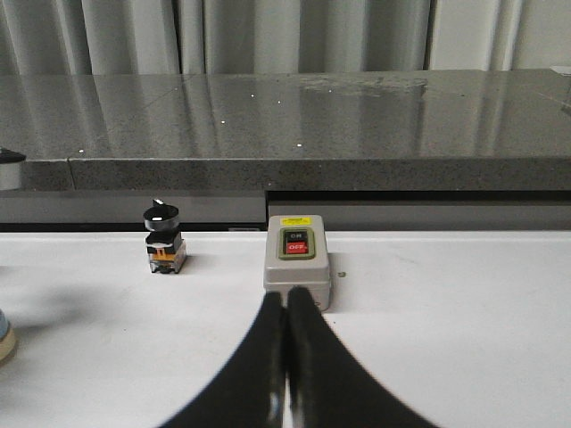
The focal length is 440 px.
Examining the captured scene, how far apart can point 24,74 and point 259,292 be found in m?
0.99

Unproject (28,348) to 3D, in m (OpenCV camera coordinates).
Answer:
(-0.209, 0.119, 0.366)

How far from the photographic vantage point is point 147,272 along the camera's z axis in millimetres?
461

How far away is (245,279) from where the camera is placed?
1.465ft

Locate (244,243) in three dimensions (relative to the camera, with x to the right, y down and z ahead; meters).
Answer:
(-0.045, 0.047, 0.511)

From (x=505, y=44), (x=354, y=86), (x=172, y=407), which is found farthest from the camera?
(x=505, y=44)

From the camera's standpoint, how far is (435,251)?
0.49 metres

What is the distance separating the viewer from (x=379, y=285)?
431 mm

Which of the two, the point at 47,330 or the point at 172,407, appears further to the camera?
the point at 47,330

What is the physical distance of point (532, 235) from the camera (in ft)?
1.68

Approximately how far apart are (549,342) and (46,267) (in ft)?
1.59

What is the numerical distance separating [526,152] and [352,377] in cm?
50.0

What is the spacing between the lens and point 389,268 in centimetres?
45.8

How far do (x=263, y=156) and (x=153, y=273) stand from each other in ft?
0.57

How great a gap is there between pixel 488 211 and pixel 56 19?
3.400 feet

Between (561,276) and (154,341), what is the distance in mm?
391

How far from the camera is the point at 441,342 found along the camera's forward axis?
1.180ft

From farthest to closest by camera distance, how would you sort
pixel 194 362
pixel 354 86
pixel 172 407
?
1. pixel 354 86
2. pixel 194 362
3. pixel 172 407

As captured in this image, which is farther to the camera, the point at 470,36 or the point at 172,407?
the point at 470,36

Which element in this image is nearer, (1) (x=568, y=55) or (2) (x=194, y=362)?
(2) (x=194, y=362)

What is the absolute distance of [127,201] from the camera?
0.53 meters

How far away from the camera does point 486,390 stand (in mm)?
316

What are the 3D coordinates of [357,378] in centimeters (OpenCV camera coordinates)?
(1.2, 2.9, 7.3)
